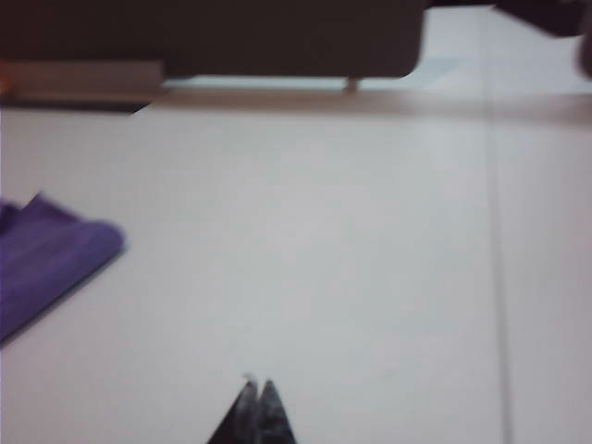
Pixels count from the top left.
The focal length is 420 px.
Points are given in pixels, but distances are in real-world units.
### The point at column 255, row 288 from the point at column 195, row 48, distance?
approx. 20.9 in

### Depth of the point at column 540, row 199 from the viewer?
approx. 14.8 in

### Determine the distance from the point at column 240, row 336 to the point at column 174, row 384.
approx. 1.9 in

### Give me the range from the camera to the point at column 195, row 48.
approx. 27.5 in

### Next: the point at column 12, row 330 or the point at column 174, row 384, which is closer to the camera?
the point at column 174, row 384

